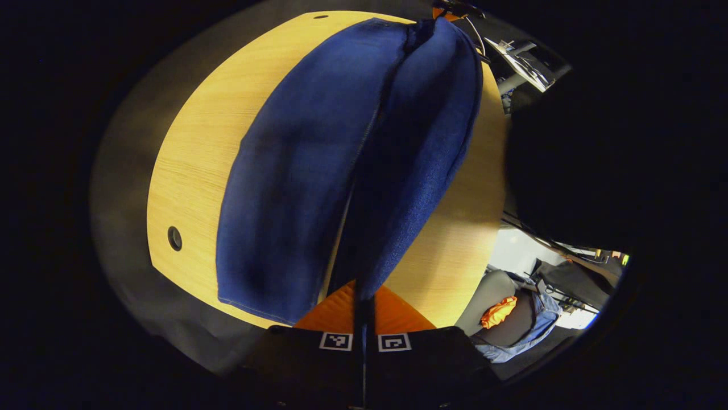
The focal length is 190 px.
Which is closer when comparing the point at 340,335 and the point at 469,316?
the point at 340,335

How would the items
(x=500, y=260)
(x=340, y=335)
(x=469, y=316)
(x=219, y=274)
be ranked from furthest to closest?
(x=500, y=260) → (x=469, y=316) → (x=219, y=274) → (x=340, y=335)

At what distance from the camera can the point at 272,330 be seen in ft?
0.20

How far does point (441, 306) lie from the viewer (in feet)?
0.80

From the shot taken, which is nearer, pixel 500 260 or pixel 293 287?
pixel 293 287

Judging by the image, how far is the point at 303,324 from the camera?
0.253 ft

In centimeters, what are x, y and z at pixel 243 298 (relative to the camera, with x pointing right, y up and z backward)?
(-17.6, -15.1, -19.3)

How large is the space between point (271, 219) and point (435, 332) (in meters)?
0.21

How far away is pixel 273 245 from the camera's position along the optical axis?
0.660 ft

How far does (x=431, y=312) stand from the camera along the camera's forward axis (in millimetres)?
242

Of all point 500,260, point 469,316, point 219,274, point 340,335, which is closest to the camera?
point 340,335

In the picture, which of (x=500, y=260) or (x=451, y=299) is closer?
(x=451, y=299)

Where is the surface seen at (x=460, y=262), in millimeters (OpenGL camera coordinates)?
(153, -97, -244)

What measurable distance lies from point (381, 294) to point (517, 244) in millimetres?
1890

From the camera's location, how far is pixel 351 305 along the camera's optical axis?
3.99 inches

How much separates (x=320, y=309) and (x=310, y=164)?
17.1 centimetres

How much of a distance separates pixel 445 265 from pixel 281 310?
0.25 m

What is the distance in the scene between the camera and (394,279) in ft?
0.78

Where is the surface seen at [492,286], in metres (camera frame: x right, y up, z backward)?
(0.692, -0.477, -0.706)

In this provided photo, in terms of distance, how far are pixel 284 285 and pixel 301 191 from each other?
0.448 feet

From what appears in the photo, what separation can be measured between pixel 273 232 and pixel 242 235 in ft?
0.16

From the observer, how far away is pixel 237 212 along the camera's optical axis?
196 millimetres

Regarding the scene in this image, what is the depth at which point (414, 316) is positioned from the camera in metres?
0.09
